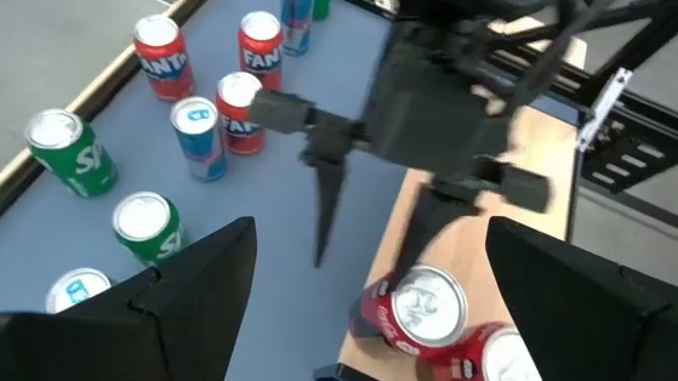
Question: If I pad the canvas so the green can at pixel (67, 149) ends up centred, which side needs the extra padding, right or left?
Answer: Left

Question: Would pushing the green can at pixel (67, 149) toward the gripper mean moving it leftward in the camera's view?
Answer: No

